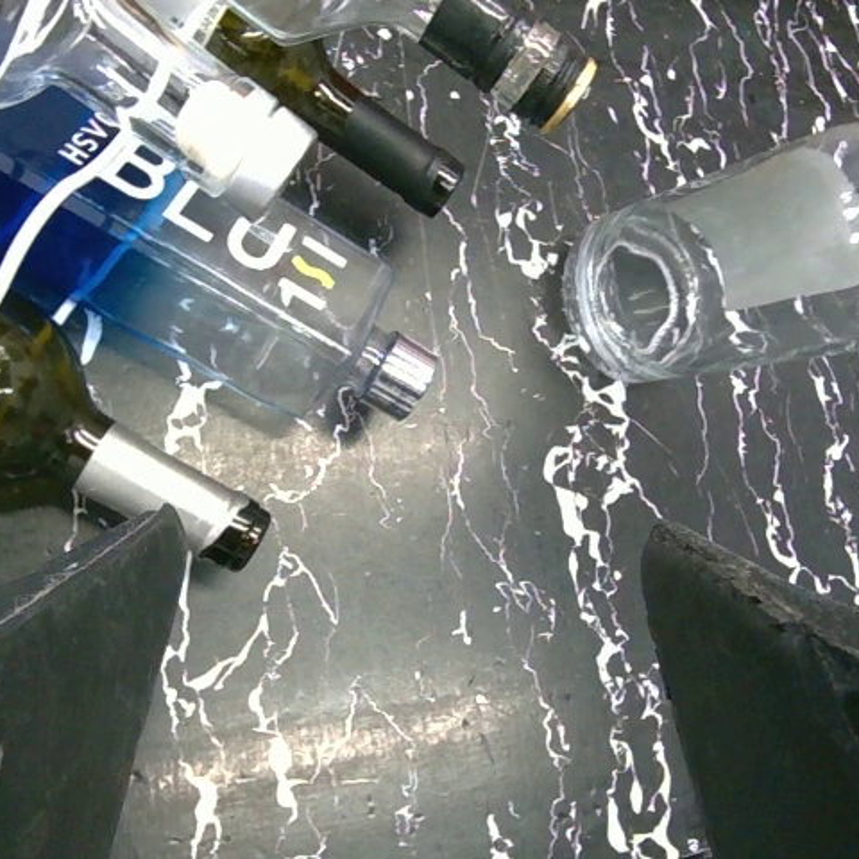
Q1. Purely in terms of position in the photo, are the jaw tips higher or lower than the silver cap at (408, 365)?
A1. lower

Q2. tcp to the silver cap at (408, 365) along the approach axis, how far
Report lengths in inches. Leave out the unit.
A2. 5.9

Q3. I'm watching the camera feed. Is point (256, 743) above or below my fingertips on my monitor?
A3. below

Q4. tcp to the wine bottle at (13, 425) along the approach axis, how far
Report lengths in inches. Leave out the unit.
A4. 3.6

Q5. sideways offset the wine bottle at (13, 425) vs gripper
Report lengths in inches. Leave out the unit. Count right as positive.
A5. -5.4

